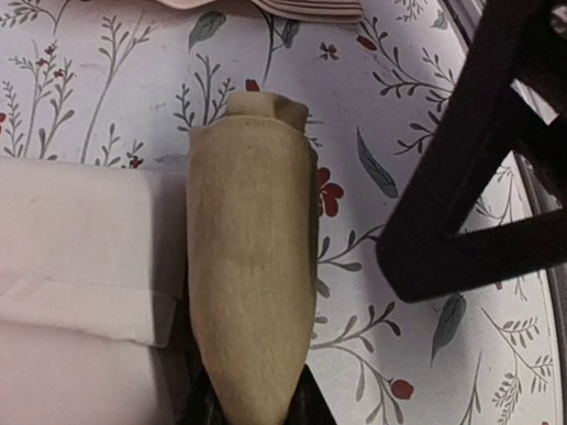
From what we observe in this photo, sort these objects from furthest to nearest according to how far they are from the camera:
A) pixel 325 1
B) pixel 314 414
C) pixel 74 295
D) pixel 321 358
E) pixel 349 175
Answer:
pixel 325 1 > pixel 349 175 > pixel 321 358 > pixel 74 295 > pixel 314 414

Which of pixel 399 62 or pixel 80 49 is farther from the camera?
pixel 399 62

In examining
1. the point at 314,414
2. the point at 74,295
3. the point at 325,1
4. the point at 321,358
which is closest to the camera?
the point at 314,414

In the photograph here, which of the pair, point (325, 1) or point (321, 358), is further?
point (325, 1)

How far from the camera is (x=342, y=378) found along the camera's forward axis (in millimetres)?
116

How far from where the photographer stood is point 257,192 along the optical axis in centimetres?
8.2

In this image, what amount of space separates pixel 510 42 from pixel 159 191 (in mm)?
96

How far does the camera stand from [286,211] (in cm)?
8.4

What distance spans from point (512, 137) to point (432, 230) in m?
0.08

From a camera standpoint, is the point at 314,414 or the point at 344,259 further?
the point at 344,259

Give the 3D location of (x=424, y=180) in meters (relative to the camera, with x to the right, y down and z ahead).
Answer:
(0.029, -0.006, 0.072)

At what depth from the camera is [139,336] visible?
0.303 feet

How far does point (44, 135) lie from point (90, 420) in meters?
0.09

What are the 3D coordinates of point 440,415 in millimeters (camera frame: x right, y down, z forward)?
(62, 79, 124)

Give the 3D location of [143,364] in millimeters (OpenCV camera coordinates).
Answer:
(-38, 42, 93)

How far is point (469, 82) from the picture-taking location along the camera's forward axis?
0.212 feet

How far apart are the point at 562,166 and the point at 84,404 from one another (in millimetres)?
172

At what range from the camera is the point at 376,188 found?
14.2 centimetres

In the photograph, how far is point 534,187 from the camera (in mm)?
182

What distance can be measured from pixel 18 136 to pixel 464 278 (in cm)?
13.5

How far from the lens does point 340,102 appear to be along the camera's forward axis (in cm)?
14.9

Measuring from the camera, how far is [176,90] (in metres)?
0.13

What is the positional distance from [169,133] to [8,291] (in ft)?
0.24
